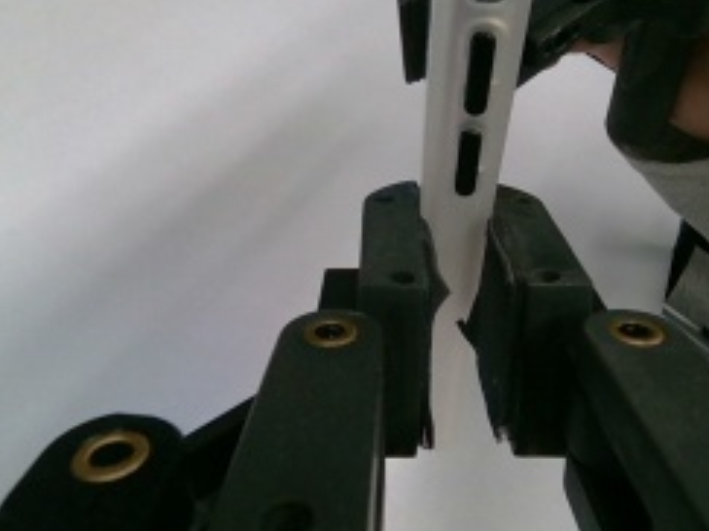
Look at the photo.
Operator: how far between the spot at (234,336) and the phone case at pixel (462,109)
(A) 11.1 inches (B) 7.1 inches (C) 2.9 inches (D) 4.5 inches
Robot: (B) 7.1 inches
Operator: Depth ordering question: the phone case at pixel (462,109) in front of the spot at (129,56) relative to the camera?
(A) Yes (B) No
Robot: (A) Yes
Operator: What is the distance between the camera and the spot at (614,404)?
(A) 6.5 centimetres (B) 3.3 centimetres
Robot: (A) 6.5 centimetres
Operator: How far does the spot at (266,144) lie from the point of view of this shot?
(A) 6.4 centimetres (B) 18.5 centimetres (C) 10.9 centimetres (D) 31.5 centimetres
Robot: (D) 31.5 centimetres
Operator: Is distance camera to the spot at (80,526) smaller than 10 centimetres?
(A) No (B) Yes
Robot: (B) Yes
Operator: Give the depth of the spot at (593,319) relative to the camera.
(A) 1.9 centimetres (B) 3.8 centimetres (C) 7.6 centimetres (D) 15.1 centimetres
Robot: (C) 7.6 centimetres
